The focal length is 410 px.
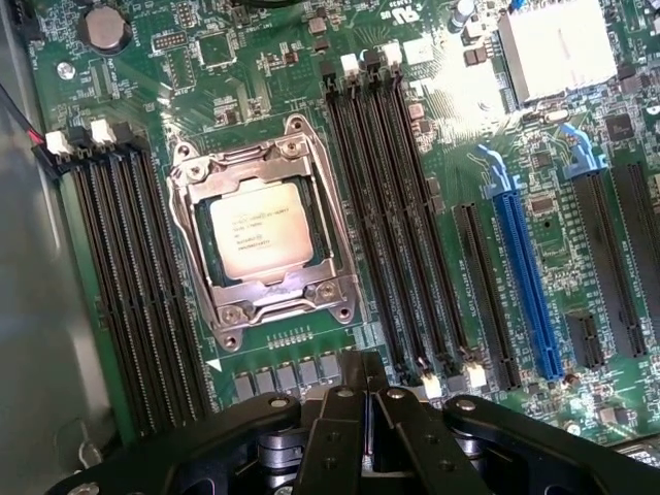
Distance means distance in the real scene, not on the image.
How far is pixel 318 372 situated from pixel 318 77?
0.467ft

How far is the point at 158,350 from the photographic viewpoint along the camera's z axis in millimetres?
192

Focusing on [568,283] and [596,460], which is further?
[568,283]

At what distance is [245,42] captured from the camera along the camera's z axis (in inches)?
7.76

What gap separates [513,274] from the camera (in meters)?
0.196

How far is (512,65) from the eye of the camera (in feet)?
0.633

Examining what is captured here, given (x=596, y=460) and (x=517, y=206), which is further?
(x=517, y=206)

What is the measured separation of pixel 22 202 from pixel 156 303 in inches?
2.76

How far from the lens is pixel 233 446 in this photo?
9.0cm

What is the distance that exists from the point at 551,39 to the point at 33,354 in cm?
26.4

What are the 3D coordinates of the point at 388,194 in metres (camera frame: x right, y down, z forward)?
(0.028, -0.028, 0.194)

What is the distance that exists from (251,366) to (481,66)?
184 millimetres

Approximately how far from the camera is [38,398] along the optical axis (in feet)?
0.518

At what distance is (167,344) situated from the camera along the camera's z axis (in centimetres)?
18.9

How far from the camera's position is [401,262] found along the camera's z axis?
7.53 inches

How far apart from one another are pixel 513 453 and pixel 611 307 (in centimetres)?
13.9

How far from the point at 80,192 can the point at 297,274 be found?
11.1cm

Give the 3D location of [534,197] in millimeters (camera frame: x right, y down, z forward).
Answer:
(100, -27, 197)

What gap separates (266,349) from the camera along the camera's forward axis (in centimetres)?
19.4

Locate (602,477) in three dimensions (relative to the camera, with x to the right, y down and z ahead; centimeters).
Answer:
(5.0, 4.1, 7.3)

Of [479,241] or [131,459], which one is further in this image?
[479,241]
